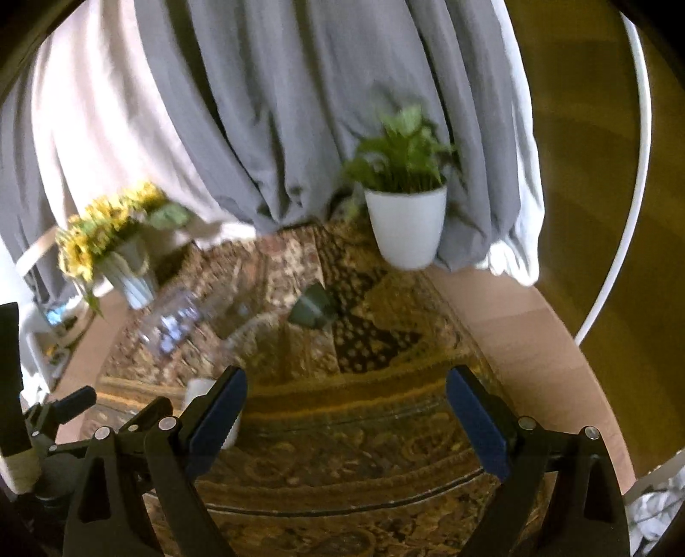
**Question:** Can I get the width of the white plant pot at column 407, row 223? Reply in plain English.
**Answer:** I'd estimate 120 millimeters.

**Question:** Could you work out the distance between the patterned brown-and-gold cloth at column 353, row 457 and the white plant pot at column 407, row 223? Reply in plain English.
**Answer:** About 333 millimeters, straight-line.

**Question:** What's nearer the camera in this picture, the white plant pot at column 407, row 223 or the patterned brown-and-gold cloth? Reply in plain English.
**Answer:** The patterned brown-and-gold cloth is in front.

